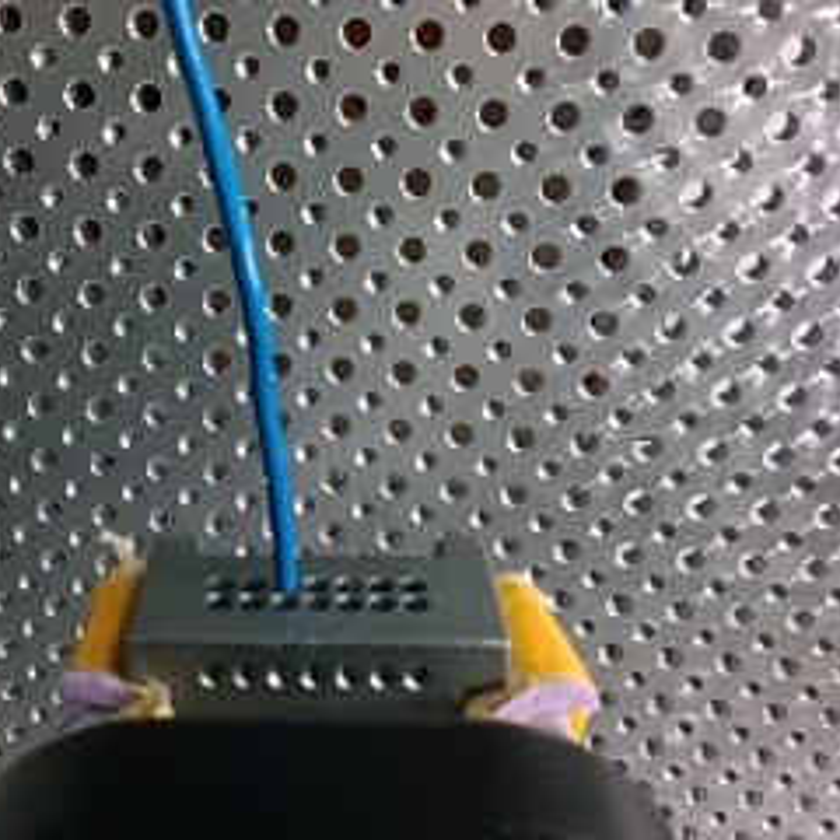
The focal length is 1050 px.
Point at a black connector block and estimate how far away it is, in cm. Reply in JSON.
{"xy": [313, 614], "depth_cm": 11.6}
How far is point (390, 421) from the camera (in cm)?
34.7
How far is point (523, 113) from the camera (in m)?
0.302
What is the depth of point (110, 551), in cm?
37.7
